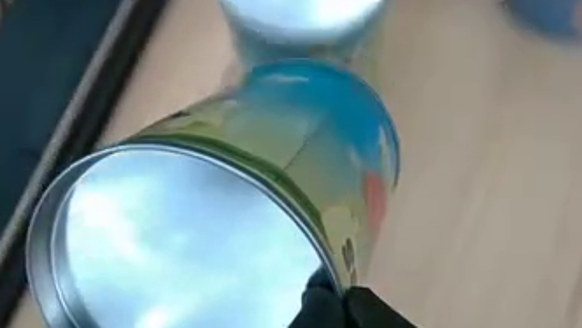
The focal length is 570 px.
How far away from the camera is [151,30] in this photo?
50.0 cm

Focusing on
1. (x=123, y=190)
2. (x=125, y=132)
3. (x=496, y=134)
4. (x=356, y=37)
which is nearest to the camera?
(x=123, y=190)

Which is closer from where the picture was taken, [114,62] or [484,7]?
[484,7]

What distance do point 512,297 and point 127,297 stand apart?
0.19m

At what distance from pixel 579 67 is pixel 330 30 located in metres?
0.16

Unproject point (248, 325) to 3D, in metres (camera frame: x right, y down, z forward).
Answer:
(-0.010, 0.038, 0.131)

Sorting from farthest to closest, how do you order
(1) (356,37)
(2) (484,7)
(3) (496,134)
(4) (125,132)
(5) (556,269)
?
(4) (125,132), (2) (484,7), (3) (496,134), (5) (556,269), (1) (356,37)

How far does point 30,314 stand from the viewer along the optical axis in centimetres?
41.7

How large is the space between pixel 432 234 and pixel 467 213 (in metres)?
0.02

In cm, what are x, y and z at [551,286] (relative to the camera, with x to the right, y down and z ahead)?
(12.1, 5.7, 25.9)

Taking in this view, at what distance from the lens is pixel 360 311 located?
0.09m

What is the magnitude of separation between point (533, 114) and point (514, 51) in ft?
0.12

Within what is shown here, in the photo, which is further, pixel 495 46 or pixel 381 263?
pixel 495 46

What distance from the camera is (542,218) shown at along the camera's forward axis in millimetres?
271

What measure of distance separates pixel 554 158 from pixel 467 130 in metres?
0.04

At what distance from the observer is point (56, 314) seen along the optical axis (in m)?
0.13

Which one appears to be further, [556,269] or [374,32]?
[556,269]

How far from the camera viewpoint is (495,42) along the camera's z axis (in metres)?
0.30

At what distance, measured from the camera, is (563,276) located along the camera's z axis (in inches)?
10.26

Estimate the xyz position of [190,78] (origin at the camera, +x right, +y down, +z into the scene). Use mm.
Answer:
(-84, -71, 480)

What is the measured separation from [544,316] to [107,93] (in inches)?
14.32

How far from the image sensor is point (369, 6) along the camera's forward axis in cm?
20.6

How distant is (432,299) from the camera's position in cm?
26.2
